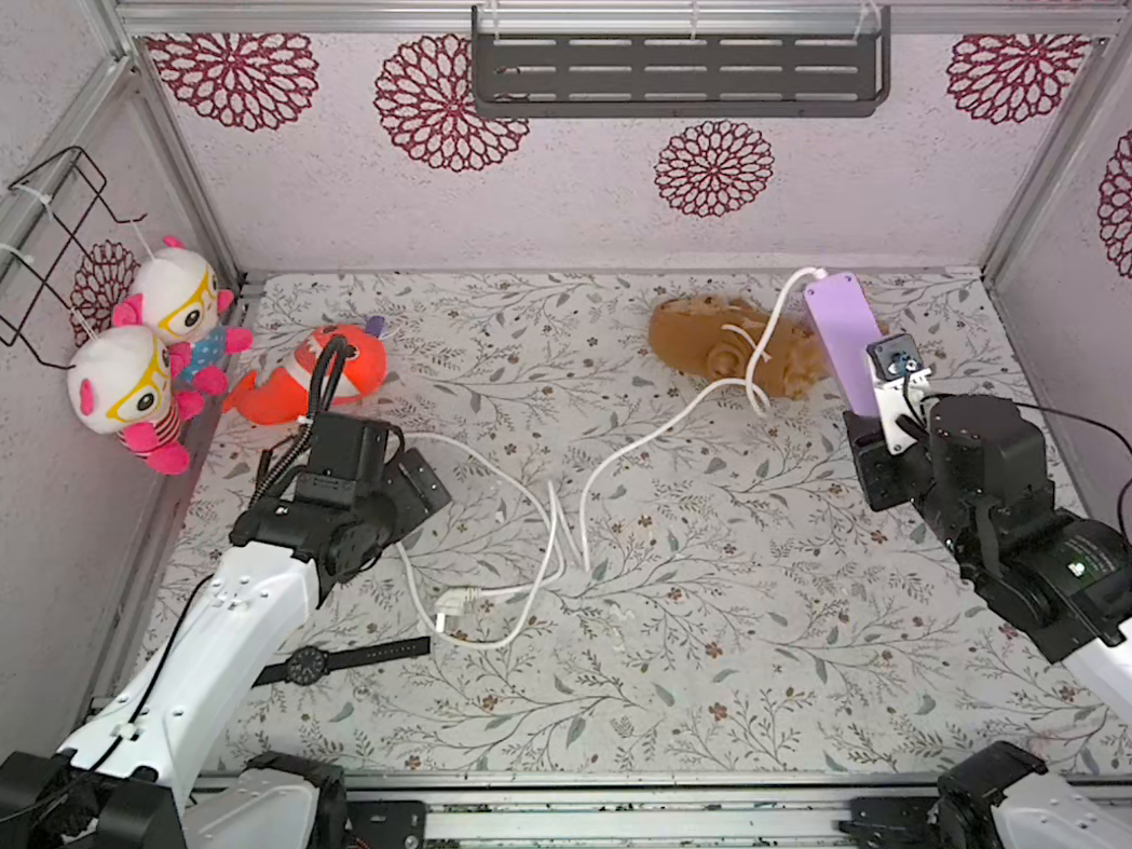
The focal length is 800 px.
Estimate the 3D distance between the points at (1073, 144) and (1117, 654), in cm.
83.1
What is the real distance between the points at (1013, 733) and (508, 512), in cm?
58.8
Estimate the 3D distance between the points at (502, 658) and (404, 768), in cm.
14.2
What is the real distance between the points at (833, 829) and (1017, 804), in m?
0.199
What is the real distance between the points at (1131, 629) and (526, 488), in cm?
65.7
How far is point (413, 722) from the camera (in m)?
0.827
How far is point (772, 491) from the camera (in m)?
1.010
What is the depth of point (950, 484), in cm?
55.2
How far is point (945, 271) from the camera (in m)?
1.267
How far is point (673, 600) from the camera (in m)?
0.913
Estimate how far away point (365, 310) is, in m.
1.207
